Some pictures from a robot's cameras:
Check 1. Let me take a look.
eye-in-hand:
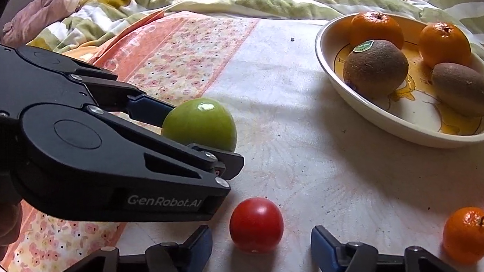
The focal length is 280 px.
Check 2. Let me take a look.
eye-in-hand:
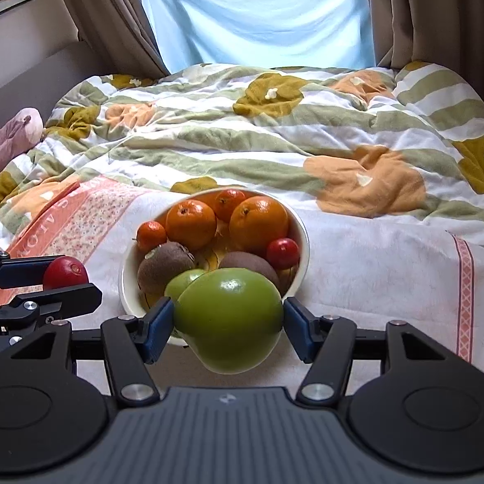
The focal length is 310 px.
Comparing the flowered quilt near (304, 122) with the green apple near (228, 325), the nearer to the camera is the green apple.
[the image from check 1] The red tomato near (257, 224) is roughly 2.8 centimetres across.
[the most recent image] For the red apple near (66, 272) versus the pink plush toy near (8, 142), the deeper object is the pink plush toy.
